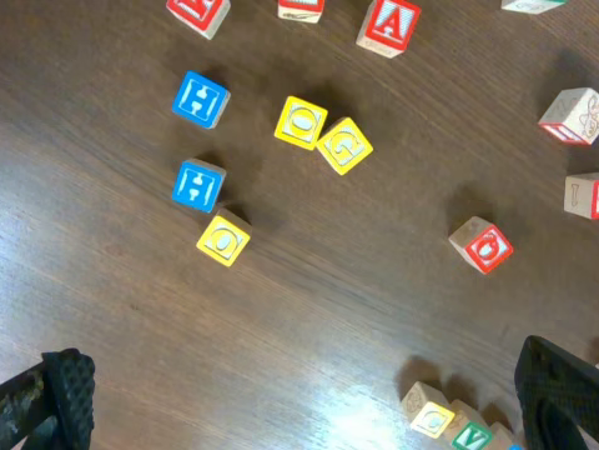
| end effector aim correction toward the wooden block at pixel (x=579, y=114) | right: 21.0 centimeters and up: 1.7 centimeters |
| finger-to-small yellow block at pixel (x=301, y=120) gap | 22.0 centimeters |
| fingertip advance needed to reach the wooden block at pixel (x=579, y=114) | 22.9 centimeters |
